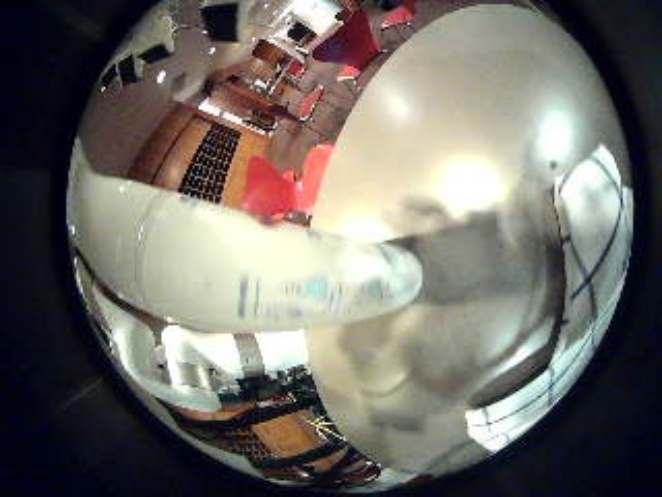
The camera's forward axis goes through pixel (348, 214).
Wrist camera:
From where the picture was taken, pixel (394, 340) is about 118 mm away.
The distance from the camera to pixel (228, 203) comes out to 2459 mm.
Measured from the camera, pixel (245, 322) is 40 mm away.
